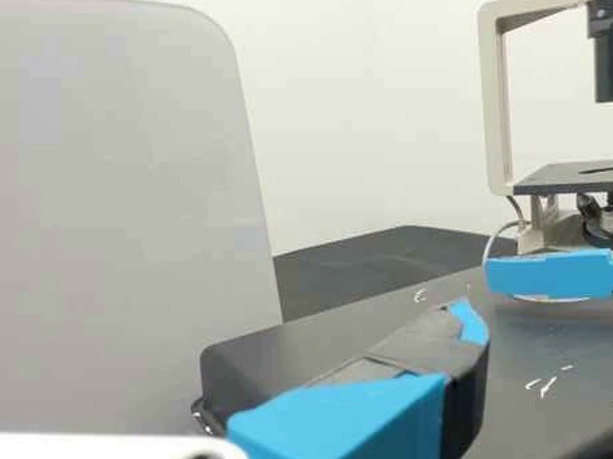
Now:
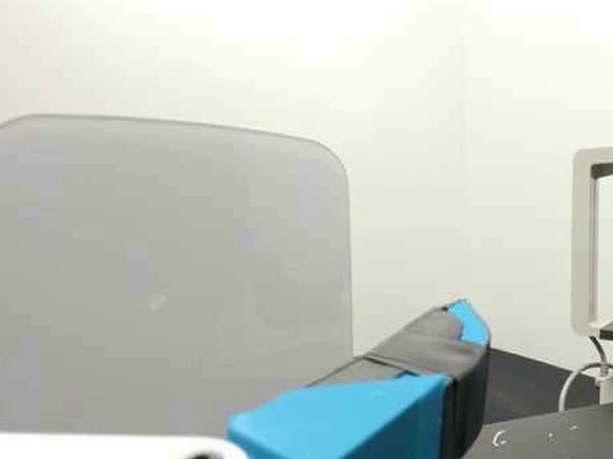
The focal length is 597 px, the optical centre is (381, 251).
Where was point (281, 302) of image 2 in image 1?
[180, 188]
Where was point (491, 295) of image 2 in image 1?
[417, 175]
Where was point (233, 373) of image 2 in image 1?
[139, 265]
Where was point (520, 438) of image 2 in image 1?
[439, 292]
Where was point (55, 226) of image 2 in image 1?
out of view
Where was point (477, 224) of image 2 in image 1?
[397, 103]
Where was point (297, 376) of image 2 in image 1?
[211, 261]
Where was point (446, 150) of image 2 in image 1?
[357, 26]
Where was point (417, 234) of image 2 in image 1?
[336, 120]
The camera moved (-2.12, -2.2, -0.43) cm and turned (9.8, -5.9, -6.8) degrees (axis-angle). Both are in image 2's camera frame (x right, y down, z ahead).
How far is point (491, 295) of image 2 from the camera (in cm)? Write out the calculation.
Same point in image 1: (417, 175)
Lens distortion: small
Without the rotation = (417, 175) rotated by (-9.8, 5.9, 6.8) degrees = (482, 286)
Shift in x = 482 - 491 = -9 px, too small to triangulate
Estimated depth: about 135.5 cm
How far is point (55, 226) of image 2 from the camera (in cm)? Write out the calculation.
Same point in image 1: out of view, so can't triangulate
Estimated depth: about 35.8 cm
